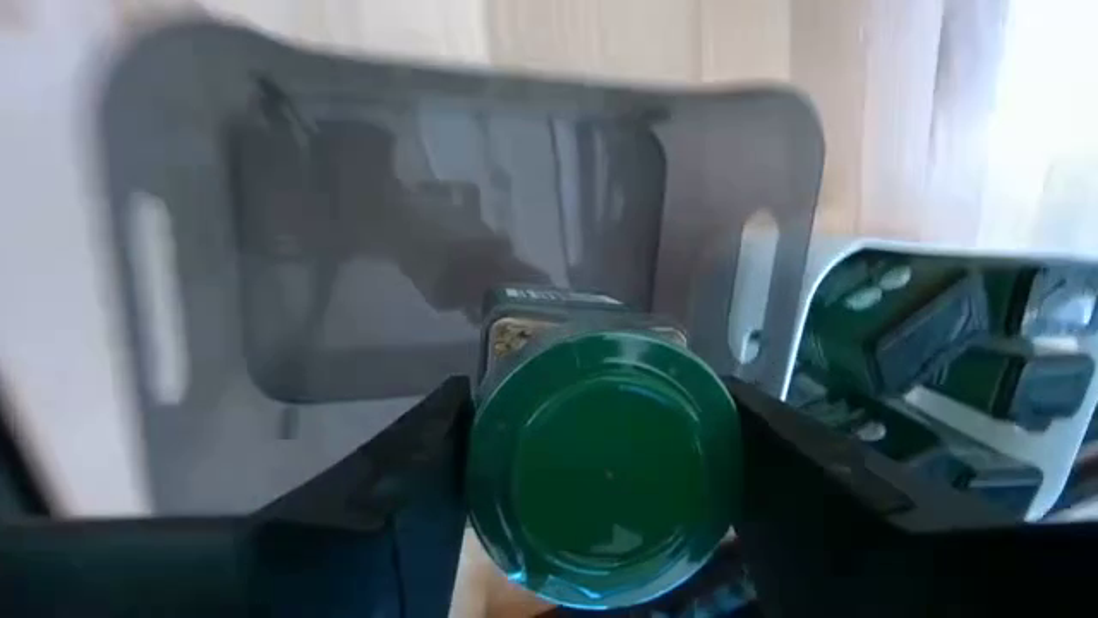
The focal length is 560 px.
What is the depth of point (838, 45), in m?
0.264
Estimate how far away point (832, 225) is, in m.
0.293
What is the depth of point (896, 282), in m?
0.224
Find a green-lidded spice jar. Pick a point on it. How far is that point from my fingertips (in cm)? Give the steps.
Where the fingertips would meet: pixel (602, 404), depth ≈ 10.9 cm
Green-lidded spice jar: pixel (1016, 378), depth ≈ 24.1 cm
Forward = object depth - fingertip depth = 24.1 - 10.9 = 13.2 cm
Right of the fingertips ≈ 19.3 cm
Down from the fingertips ≈ 1.2 cm
Straight-line distance = sqrt(forward^2 + right^2 + down^2) = sqrt(13.2^2 + 19.3^2 + 1.2^2) = 23.4 cm
